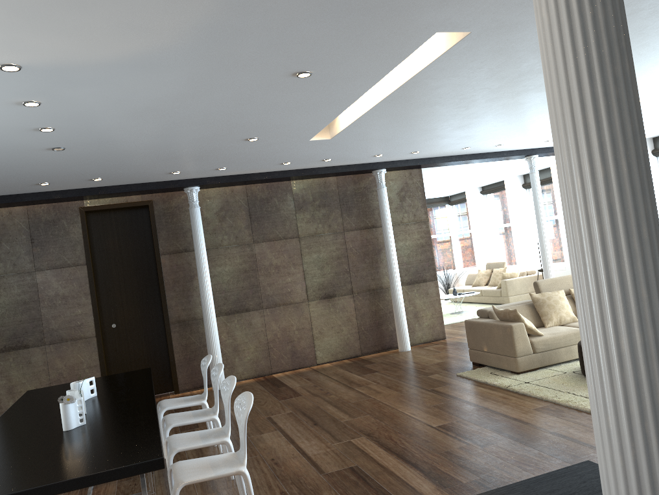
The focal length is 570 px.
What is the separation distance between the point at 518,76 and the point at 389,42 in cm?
185

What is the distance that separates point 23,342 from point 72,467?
5.40 metres

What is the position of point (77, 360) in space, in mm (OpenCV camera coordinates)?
(-3444, 1541, 7852)

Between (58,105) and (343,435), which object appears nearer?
(58,105)

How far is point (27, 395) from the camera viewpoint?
5.49m

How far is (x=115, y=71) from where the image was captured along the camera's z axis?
12.1ft

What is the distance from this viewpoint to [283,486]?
4.25m

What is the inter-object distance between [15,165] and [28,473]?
12.5ft

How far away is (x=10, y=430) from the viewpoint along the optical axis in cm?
408

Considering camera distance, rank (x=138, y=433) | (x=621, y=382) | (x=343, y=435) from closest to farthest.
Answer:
1. (x=621, y=382)
2. (x=138, y=433)
3. (x=343, y=435)

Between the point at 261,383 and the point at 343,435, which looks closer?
the point at 343,435

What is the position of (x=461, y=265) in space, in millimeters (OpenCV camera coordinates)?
(4071, 561, 17781)

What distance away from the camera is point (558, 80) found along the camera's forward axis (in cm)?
111

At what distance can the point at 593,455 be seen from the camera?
4.01m

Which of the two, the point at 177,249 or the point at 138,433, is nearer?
the point at 138,433

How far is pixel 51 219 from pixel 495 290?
935cm

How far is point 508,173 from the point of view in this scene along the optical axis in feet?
44.4

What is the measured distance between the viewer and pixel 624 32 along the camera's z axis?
108 centimetres

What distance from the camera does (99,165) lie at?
6.35m

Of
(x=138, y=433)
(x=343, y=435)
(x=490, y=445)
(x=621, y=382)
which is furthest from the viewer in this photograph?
(x=343, y=435)

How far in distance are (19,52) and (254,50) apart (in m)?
1.34

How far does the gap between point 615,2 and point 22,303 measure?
816 centimetres

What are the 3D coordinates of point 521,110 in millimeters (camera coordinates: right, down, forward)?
(2227, -1582, 6649)
